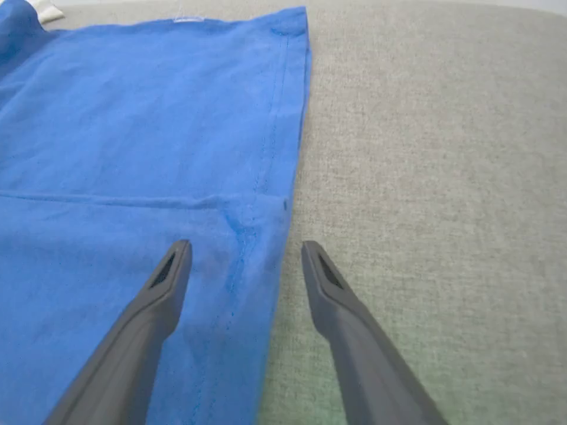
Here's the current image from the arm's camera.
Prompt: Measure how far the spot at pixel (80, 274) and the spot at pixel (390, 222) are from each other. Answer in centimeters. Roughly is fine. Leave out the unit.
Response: 13

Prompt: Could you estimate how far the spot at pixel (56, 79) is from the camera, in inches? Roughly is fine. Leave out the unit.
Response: 7

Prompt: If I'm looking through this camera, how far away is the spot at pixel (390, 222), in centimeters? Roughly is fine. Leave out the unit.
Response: 13

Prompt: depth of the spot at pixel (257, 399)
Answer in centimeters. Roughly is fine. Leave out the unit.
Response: 10

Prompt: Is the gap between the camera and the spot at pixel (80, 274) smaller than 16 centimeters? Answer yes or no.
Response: Yes

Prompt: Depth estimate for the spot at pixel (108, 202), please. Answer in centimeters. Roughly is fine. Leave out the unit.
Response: 12

